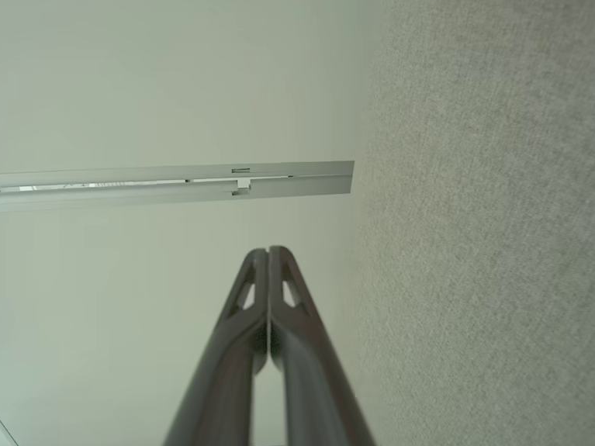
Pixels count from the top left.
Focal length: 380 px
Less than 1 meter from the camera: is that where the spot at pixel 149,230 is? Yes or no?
yes
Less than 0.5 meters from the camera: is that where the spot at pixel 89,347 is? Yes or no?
no
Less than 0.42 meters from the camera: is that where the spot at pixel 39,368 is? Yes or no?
no
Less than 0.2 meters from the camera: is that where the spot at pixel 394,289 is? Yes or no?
no
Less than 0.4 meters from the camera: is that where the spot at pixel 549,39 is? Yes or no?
yes
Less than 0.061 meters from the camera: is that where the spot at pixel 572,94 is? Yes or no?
no
